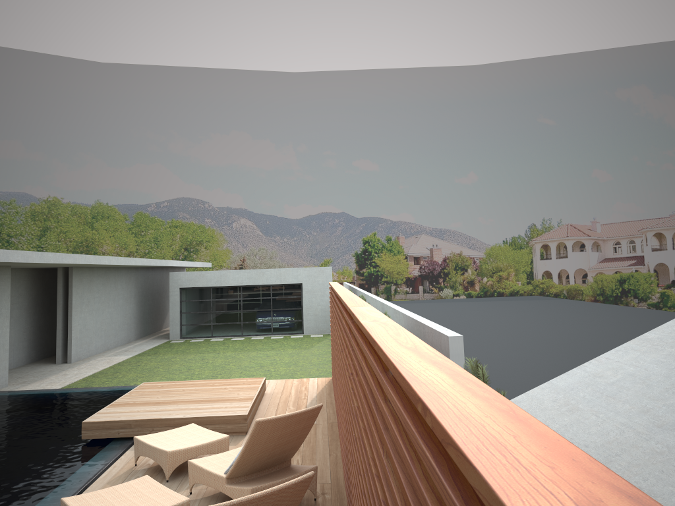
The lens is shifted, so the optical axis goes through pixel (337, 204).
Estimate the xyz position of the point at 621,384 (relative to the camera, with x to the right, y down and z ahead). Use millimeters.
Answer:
(4634, 2946, 9513)

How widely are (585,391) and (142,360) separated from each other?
13.4 m

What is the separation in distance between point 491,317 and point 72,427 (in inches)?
1155

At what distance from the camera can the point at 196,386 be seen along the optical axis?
906cm

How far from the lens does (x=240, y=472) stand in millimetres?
4868

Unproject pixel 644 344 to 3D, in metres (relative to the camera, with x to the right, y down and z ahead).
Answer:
(5.65, 2.59, 10.73)

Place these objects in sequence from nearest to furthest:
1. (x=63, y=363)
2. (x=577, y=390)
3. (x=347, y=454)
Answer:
(x=347, y=454) → (x=577, y=390) → (x=63, y=363)

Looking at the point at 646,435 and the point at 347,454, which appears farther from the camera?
the point at 646,435

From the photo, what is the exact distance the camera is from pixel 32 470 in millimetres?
6107

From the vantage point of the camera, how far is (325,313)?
2437cm

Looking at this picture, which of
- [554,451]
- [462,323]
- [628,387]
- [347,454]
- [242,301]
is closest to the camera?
[554,451]

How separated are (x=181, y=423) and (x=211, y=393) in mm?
1415

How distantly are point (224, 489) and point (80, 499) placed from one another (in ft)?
3.64

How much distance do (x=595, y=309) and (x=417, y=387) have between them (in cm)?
3978

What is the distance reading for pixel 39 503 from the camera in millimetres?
5193

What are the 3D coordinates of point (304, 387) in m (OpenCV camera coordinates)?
(-0.56, 3.11, 9.86)

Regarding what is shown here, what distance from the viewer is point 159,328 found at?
92.1ft

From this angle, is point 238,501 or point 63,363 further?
point 63,363

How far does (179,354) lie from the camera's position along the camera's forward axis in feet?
64.0

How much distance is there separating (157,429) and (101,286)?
15.0 m

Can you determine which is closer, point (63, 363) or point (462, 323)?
point (63, 363)

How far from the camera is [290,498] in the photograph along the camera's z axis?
3289mm

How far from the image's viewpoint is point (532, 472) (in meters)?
0.67
